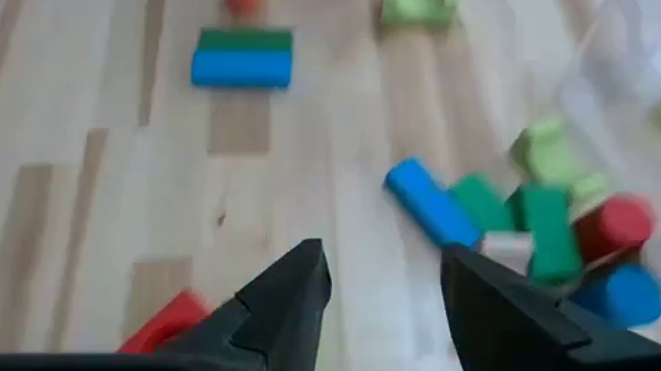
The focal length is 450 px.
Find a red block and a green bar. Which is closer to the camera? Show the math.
Red block: pixel (613, 229), depth: about 25.3 cm
Green bar: pixel (239, 38), depth: about 36.1 cm
Compare the depths: 25.3 < 36.1
Closer to the camera: red block
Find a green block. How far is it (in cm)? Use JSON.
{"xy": [473, 191], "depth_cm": 31.0}
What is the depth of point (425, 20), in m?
0.39
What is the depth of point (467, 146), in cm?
34.3
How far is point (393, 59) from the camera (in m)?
0.38
